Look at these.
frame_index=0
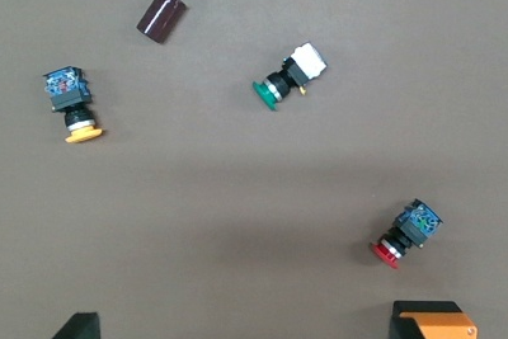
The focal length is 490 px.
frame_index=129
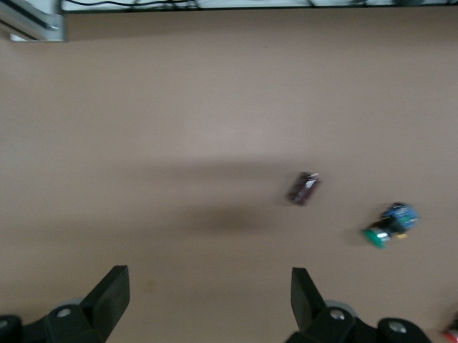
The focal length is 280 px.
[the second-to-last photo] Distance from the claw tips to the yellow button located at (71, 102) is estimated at 43.0 cm.
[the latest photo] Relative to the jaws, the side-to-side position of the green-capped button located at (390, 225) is 26.7 cm to the right.
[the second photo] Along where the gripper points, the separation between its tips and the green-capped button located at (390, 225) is 26.5 cm.
